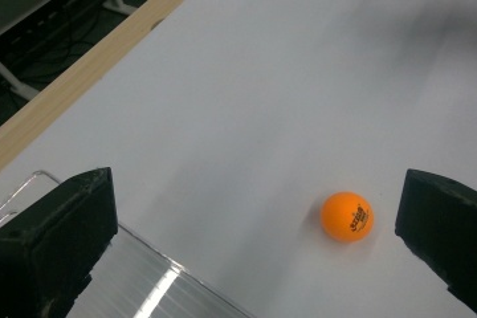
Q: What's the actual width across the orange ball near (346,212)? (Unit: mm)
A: ~38 mm.
